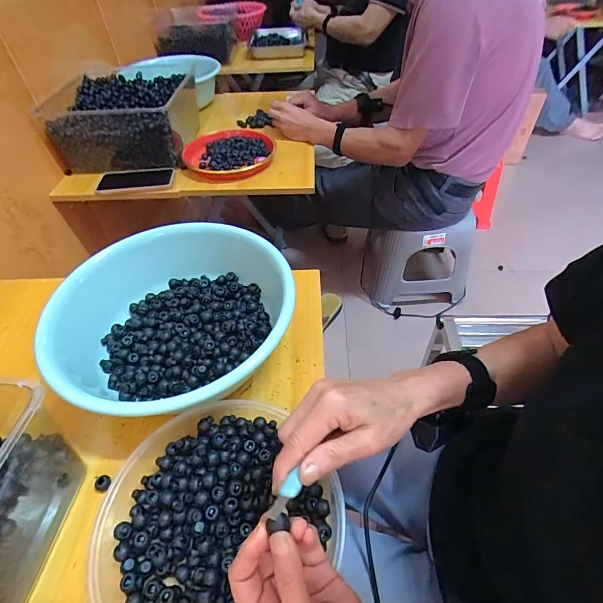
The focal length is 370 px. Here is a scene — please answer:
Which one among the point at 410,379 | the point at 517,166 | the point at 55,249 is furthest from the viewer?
the point at 517,166

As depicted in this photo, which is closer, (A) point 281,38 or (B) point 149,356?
(B) point 149,356

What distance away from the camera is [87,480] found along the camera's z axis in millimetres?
405

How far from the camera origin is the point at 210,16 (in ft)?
4.272

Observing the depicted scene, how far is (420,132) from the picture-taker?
2.530 ft

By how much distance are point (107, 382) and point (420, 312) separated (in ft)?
3.159

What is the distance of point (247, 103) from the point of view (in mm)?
1214

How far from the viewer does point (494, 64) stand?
2.224 feet

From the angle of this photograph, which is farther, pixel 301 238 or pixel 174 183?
pixel 301 238

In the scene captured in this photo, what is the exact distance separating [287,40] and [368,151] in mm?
960

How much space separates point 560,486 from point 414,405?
0.540ft

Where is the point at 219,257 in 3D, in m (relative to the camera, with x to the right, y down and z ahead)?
(-0.125, -0.067, 0.560)

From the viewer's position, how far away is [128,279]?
0.534m

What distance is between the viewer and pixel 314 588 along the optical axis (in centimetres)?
25.7

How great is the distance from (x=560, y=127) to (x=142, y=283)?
2.345 metres

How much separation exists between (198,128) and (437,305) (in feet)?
2.965

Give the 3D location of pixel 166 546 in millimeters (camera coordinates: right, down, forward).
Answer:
(-126, 229, 342)

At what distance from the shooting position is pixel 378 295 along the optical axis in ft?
4.156

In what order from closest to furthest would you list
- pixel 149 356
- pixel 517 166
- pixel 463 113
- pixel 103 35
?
pixel 149 356
pixel 463 113
pixel 103 35
pixel 517 166

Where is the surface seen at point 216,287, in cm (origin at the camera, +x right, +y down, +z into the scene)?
(-13.0, -2.1, 55.6)

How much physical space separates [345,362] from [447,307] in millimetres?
395

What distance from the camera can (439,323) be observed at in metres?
0.804

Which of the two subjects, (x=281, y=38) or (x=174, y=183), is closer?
(x=174, y=183)
